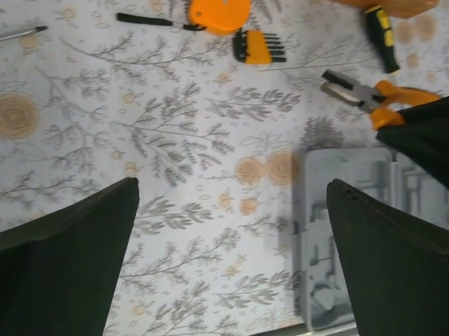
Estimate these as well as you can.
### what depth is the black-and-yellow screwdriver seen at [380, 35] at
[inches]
About 14.8 inches

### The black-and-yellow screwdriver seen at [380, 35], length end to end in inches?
About 3.2 inches

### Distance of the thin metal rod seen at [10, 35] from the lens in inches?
About 10.2 inches

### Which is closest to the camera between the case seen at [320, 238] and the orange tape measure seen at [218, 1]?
The orange tape measure

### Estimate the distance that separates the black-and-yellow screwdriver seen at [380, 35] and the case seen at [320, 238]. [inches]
About 9.9 inches

